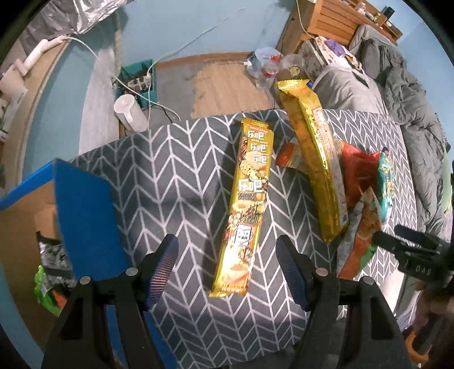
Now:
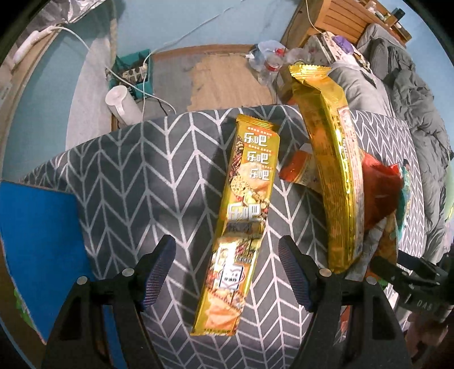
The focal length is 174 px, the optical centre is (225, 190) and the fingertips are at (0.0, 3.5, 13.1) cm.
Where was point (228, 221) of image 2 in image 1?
[239, 192]
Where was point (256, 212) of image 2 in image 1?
[258, 185]
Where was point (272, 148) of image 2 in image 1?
[268, 141]
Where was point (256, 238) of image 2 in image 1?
[260, 204]
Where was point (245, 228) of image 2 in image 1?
[252, 197]
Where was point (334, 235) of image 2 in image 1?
[323, 210]
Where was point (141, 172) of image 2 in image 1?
[170, 162]
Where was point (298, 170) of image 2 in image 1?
[289, 157]
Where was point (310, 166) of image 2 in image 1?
[297, 154]
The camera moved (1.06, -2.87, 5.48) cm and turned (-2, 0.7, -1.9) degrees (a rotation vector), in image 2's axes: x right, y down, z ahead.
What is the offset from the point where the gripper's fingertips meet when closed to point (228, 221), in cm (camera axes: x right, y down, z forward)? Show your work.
Same point in image 1: (239, 192)
Lens distortion: small
Corrected for the turn = (239, 192) rotated by (2, -0.7, 1.9) degrees = (237, 186)
Shift in y = 186 − 221 = -35 px
Pixels from centre = 186 − 190 = -4 px
Depth = (focal length × move down − pixels from centre × move ahead) ÷ shift = (174 × (-2.87) − (-4) × 5.48) ÷ (-35) = (-499.38 − (-21.92)) ÷ (-35) = -477.46 ÷ (-35) = 13.6 cm
Right of the camera = (x − centre x) × depth ÷ focal length = (228 − 225) × 13.6 ÷ 174 = 0.2 cm
Down from the camera = (y − centre y) × depth ÷ focal length = (221 − 190) × 13.6 ÷ 174 = 2.4 cm
From the fingertips = (right, down, depth) − fingertips = (0.2, 2.4, 13.6) − (0.0, 3.5, 13.1) = (0.2, -1.1, 0.5) cm
Between the fingers? maybe
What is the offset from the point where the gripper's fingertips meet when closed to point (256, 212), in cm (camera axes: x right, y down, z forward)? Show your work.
Same point in image 1: (258, 185)
Lens distortion: small
Corrected for the turn = (258, 185) rotated by (2, -0.7, 1.9) degrees = (256, 180)
Shift in y = 180 − 212 = -32 px
Pixels from centre = 180 − 190 = -10 px
Depth = (focal length × move down − pixels from centre × move ahead) ÷ shift = (174 × (-2.87) − (-10) × 5.48) ÷ (-32) = (-499.38 − (-54.8)) ÷ (-32) = -444.58 ÷ (-32) = 13.9 cm
Right of the camera = (x − centre x) × depth ÷ focal length = (256 − 225) × 13.9 ÷ 174 = 2.5 cm
Down from the camera = (y − centre y) × depth ÷ focal length = (212 − 190) × 13.9 ÷ 174 = 1.8 cm
From the fingertips = (right, down, depth) − fingertips = (2.5, 1.8, 13.9) − (0.0, 3.5, 13.1) = (2.5, -1.7, 0.8) cm
Between the fingers? maybe
